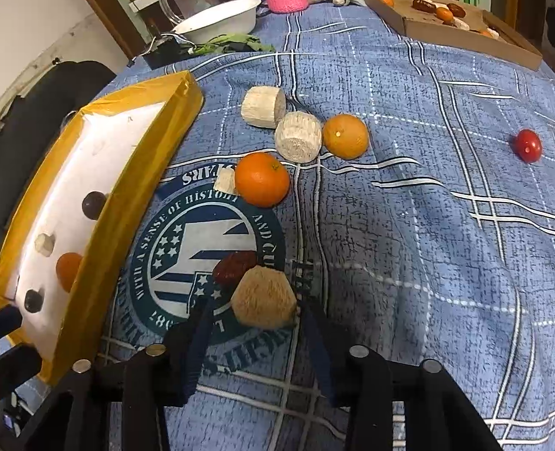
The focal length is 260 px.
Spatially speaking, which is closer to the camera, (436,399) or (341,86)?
(436,399)

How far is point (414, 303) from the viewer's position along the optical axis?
114 millimetres

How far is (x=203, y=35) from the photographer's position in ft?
0.932

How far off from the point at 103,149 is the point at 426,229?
1.156ft

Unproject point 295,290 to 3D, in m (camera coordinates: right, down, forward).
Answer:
(0.010, 0.036, 0.139)

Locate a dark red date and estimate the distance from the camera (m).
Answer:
(235, 267), 0.142 m

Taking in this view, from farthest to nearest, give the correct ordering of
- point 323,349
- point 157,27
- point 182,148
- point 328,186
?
point 157,27
point 182,148
point 328,186
point 323,349

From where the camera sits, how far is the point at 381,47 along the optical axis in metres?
0.227

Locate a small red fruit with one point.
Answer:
(528,145)

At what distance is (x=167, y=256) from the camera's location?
167mm

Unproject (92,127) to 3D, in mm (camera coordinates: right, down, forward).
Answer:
(-280, -157, 297)

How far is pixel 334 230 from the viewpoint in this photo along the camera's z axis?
0.133 metres

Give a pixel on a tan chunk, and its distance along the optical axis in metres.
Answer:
(264, 298), 0.110 metres

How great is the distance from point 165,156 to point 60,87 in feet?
3.537

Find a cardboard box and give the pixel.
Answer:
[401, 18]

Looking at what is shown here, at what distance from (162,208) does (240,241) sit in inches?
3.13

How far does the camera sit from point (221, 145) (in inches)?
8.20

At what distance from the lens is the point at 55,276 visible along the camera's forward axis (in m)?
0.187

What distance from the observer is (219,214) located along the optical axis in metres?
0.174

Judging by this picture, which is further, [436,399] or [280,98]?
[280,98]

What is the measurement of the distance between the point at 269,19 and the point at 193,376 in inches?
19.45
